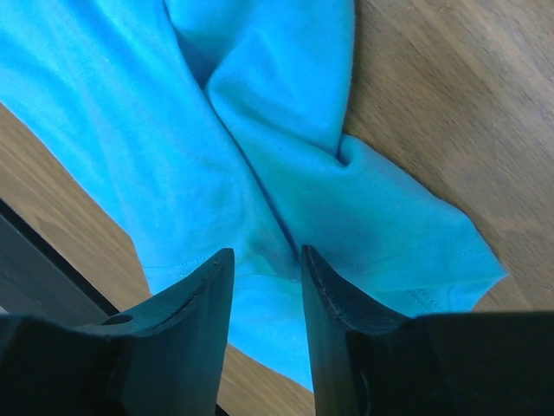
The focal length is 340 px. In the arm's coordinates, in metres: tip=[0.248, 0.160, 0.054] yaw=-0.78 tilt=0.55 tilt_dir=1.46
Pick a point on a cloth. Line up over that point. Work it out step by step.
Cloth: at (193, 114)
Where the gripper would land: (275, 242)
Error right in the image ≈ -0.031 m
Error up in the image ≈ 0.058 m
Image right, in the arm's axes = (cos(yaw), sin(yaw)) = (cos(-0.78), sin(-0.78)) = (0.711, -0.703)
Image up, in the arm's axes = (-sin(yaw), cos(yaw)) = (0.703, 0.711)
Move = error right · image right + error up · image up = -0.031 · (0.711, -0.703) + 0.058 · (0.703, 0.711) = (0.019, 0.063) m
New position = tip + move = (0.248, 0.160) + (0.019, 0.063) = (0.267, 0.223) m
Length of the move = √(0.019² + 0.063²) = 0.066 m
Lined up before the move (within 0.02 m)? 0.066 ≥ 0.02, so no
